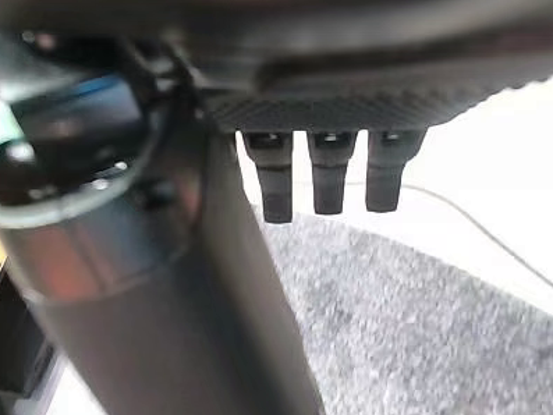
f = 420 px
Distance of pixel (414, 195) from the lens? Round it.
51 cm
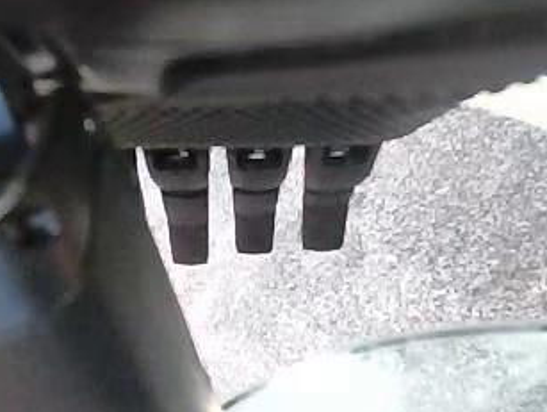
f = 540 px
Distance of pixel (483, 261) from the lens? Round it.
45 cm
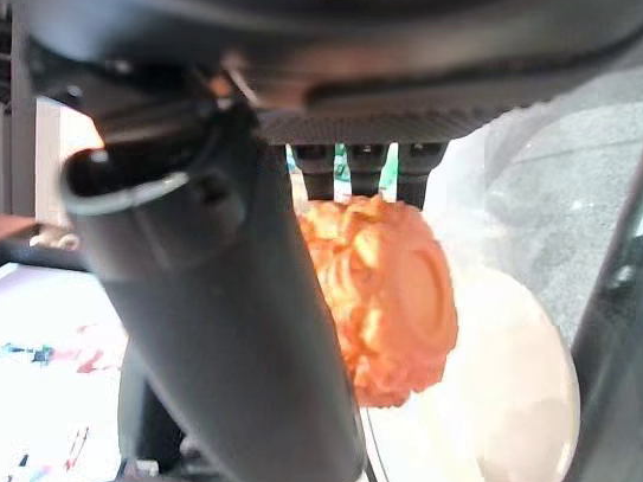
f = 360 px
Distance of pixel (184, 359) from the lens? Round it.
7 cm
